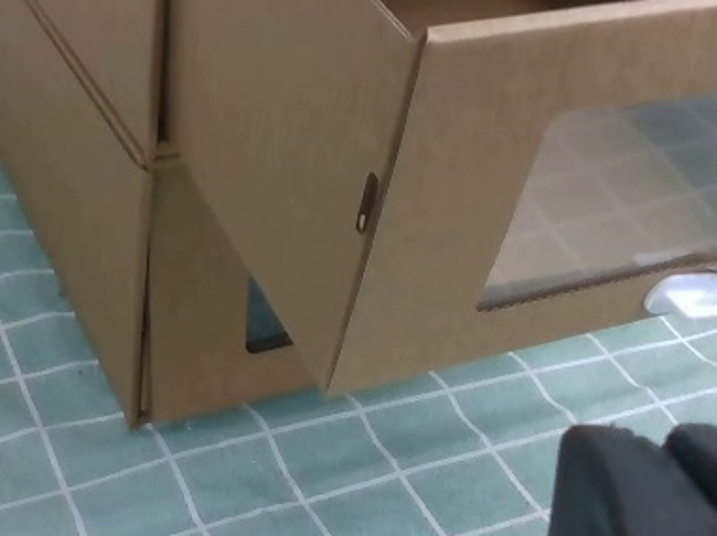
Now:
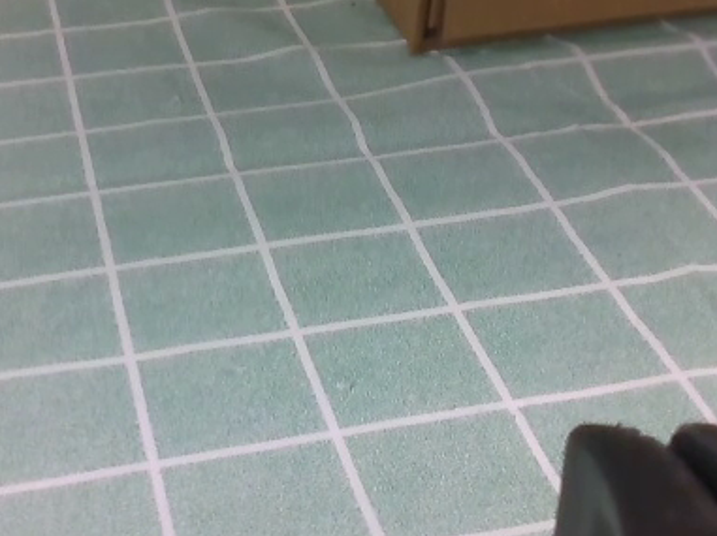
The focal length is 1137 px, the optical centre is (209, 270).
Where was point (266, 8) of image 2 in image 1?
[3, 380]
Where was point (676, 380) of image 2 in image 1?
out of view
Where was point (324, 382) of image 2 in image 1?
out of view
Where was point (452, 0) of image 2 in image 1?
[158, 395]
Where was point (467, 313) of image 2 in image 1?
out of view
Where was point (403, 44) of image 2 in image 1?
[122, 417]
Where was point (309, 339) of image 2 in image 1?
out of view
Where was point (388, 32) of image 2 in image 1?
[110, 403]
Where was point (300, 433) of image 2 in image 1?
out of view
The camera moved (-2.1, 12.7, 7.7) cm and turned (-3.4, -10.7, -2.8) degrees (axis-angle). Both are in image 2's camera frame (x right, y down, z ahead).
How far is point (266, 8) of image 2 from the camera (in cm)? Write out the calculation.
In image 1: (3, 380)
Lens distortion: small
Corrected for the turn = (3, 380) rotated by (3.4, 10.7, 2.8) degrees = (215, 306)
Parallax in y = 306 - 8 = 298 px
Pixels from centre = 306 - 270 = 36 px
Depth = (focal length * move down - pixels from centre * move ahead) / parallax = (1137 * 12.7 - 36 * 7.7) / 298 = (14439.9 - 277.2) / 298 = 14162.7 / 298 = 47.5 cm
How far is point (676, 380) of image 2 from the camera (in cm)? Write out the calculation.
In image 1: out of view, so can't triangulate
Depth by eye: about 30.9 cm
